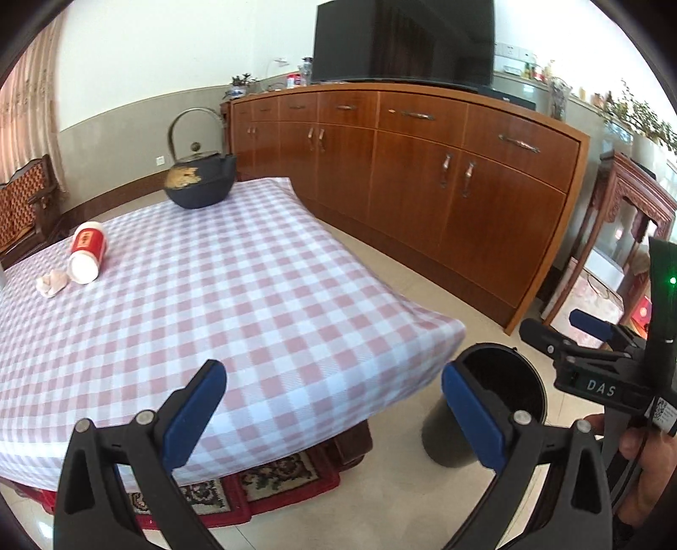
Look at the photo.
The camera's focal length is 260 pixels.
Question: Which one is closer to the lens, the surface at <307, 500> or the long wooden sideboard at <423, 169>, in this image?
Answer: The surface at <307, 500>

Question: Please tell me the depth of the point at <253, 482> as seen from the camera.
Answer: 14.3 in

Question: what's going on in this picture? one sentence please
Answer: a two-fingered gripper is in front of a cloth-covered table in a room with a long wooden cabinet, and a hand holding another gripper shows at the right.

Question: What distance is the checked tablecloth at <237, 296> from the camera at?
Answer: 9.4 in

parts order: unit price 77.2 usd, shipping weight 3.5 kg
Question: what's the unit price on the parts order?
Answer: the unit price is 77.2 usd.

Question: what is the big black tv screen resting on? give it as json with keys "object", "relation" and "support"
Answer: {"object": "tv screen", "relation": "on", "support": "wooden cabinet"}

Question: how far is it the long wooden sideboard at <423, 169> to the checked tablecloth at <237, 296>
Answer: 33.8 in

